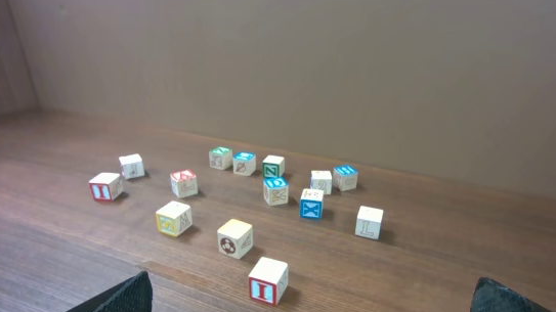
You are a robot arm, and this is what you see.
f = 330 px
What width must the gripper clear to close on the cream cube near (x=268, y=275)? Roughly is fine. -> About 41 millimeters.
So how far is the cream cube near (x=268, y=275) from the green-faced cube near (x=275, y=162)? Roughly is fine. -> About 272 millimeters.
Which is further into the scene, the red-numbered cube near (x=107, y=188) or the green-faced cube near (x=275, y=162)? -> The green-faced cube.
